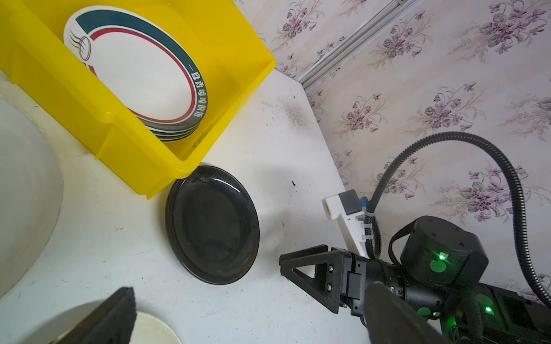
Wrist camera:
Q: What is the distance between the camera and the point at <364, 179> in inches? Format: JSON
A: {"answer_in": 31.4}
Q: I'd like to know the distance between the point at <415, 166> and the point at <364, 179>. Answer in inches. Format: JSON
A: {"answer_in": 5.6}
Q: Please identify which of the point at <386, 290> and the point at <393, 74> is nearest the camera. Format: JSON
A: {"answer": "point at <386, 290>"}
